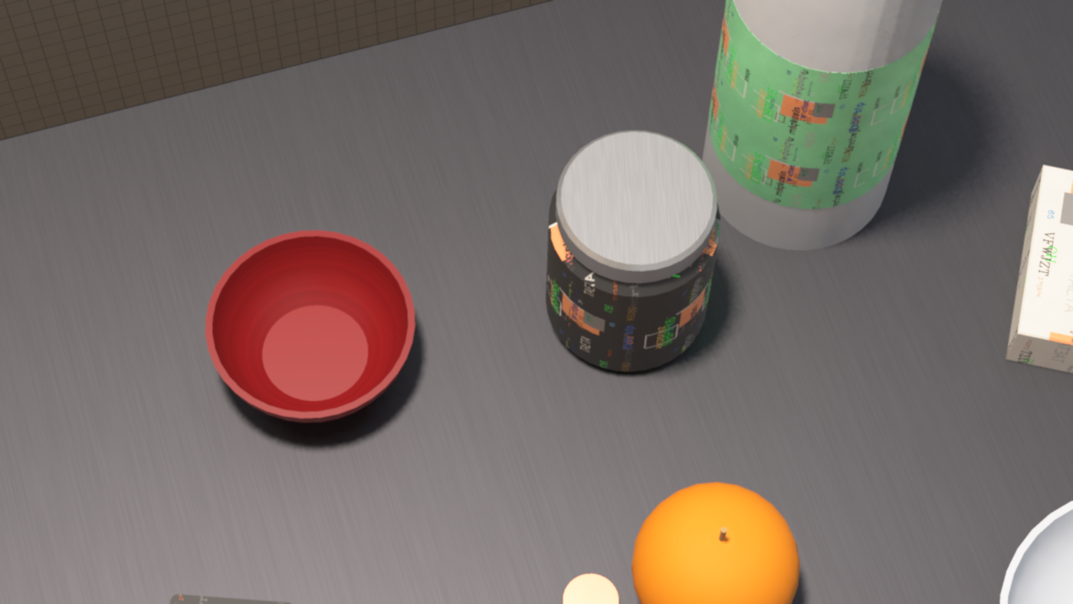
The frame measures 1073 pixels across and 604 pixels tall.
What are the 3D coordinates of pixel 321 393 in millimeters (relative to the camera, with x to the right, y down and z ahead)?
(-96, 41, 1066)

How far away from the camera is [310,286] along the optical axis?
1084 mm

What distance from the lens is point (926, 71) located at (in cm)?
115.1

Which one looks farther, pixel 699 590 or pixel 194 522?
pixel 194 522

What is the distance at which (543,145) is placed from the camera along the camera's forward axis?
113.0 centimetres

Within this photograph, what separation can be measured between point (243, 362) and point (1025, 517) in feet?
1.161

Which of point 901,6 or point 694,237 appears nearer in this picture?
point 901,6

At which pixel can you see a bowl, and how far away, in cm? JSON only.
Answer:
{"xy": [310, 326], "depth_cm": 108.1}

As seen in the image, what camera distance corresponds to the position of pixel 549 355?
1.081m

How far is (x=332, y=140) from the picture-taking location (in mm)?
1130

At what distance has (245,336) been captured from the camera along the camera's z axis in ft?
3.515

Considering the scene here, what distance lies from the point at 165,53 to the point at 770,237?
556 mm

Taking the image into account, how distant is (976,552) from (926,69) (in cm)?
24.8

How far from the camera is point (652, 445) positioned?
3.483 ft

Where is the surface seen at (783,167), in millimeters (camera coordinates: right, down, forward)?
(108, -59, 1042)

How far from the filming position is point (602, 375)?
1077 mm

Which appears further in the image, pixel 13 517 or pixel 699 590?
pixel 13 517

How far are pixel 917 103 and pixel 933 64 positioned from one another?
2.5 centimetres
